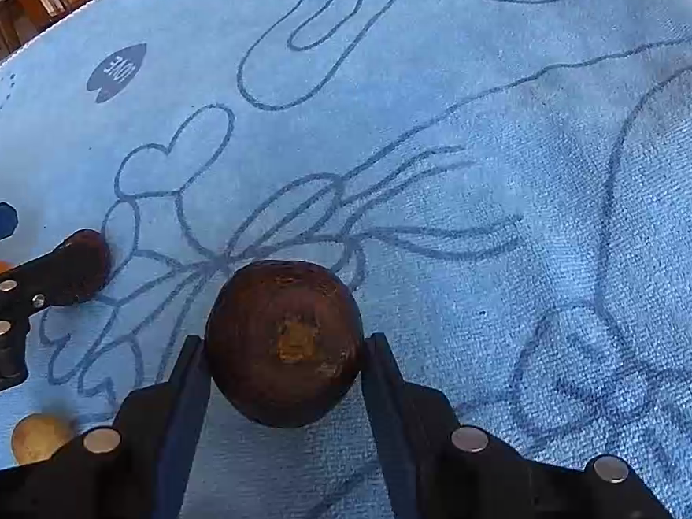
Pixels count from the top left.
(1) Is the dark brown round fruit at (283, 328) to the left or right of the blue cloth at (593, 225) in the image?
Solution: left
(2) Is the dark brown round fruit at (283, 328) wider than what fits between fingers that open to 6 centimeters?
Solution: No
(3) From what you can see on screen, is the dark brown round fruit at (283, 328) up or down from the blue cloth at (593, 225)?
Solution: down
